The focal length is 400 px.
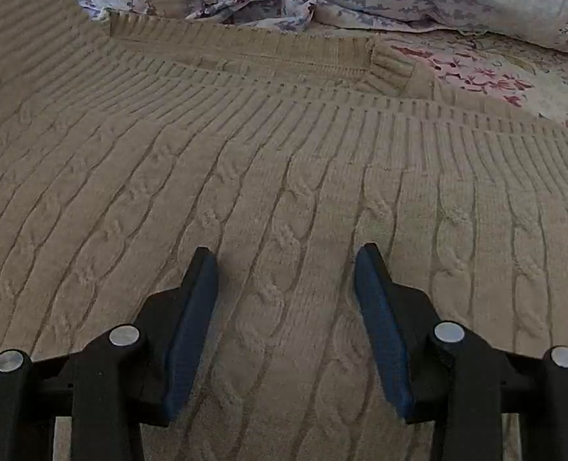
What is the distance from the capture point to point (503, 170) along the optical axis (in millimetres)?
153

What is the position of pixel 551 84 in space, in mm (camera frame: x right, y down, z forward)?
(172, -85, 203)

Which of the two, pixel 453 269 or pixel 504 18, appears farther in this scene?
pixel 504 18

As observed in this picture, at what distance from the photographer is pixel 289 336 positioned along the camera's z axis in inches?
4.54

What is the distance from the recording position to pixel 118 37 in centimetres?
21.5

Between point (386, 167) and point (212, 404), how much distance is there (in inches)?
4.27

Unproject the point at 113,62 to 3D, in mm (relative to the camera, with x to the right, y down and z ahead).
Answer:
(-101, -95, 205)

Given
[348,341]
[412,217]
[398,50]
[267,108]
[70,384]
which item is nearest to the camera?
[70,384]

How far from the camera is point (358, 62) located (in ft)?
0.642

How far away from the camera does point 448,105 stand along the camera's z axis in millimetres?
184

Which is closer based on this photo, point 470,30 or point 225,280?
point 225,280

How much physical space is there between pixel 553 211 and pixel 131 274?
0.161m

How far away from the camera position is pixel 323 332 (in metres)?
0.116

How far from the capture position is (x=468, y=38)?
23.2 cm

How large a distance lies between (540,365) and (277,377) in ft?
0.224

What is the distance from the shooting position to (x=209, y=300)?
10.8cm

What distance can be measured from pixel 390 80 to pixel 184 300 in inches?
6.06
